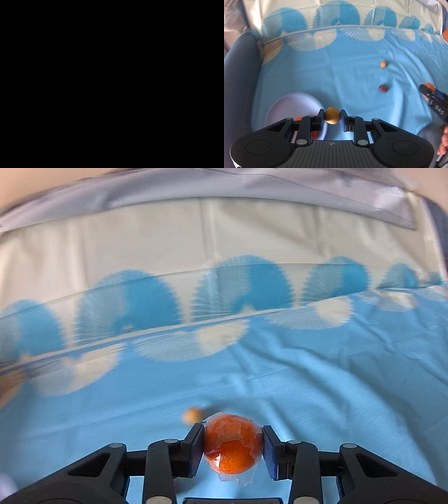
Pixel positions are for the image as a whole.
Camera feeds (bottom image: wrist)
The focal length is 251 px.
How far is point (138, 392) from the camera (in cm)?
41.7
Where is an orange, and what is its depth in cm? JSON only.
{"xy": [232, 449], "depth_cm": 12.1}
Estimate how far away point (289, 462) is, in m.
0.093
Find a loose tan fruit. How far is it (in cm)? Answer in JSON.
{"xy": [192, 415], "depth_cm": 34.0}
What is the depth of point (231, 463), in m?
0.120
